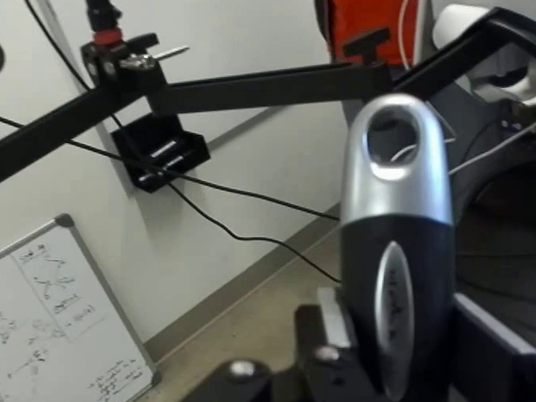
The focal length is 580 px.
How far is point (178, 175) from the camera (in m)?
1.85
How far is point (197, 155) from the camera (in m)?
1.87
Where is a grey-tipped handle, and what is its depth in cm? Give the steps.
Pixel: (360, 270)
Endpoints: (340, 246), (455, 246)
Span in the image = 455 - 340 = 115 px
Actual span ~ 3.0 cm
Depth = focal length * actual span / span in the image = 580 * 3.0 / 115 = 15.1 cm
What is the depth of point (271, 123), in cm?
210.7
